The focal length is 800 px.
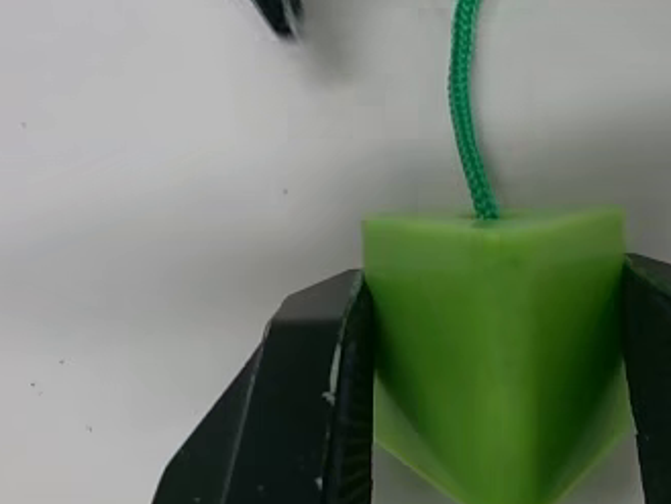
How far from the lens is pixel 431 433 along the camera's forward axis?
90mm

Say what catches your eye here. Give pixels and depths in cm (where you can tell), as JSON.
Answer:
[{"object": "light green block", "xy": [494, 347], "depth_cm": 7.9}, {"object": "lace", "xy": [466, 54]}]

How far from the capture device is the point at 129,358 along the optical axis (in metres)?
0.110

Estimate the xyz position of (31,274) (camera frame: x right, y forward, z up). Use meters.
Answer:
(-0.041, 0.114, -0.003)

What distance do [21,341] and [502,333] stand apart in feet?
0.225

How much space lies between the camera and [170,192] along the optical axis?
11.1 cm

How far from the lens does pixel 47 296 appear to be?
4.45 inches

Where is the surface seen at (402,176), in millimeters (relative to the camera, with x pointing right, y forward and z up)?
(9, 105, 10)

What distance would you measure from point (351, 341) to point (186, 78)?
0.051 metres

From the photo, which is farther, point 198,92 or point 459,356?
point 198,92

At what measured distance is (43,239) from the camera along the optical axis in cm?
11.4

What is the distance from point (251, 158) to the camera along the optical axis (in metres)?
0.109

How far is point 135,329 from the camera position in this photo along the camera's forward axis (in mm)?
110

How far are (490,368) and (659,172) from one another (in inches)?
1.55

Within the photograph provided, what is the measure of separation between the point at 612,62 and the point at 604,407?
1.76 inches

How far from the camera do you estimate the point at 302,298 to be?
8.7 centimetres
